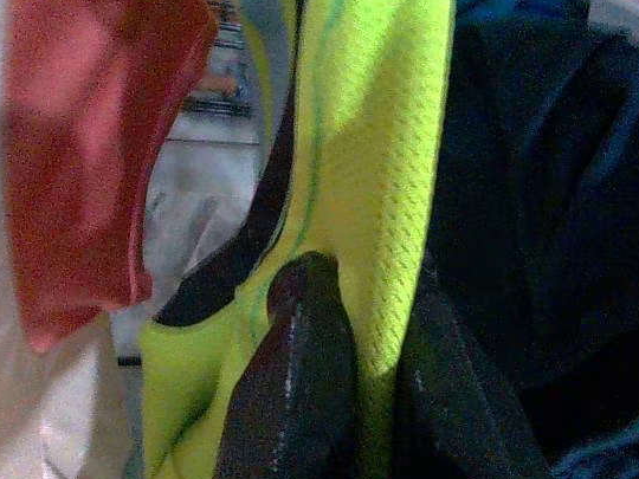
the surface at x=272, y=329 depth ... 7 centimeters
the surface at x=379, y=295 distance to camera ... 6 centimeters
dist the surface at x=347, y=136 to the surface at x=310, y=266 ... 2 centimeters
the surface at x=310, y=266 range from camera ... 8 centimeters
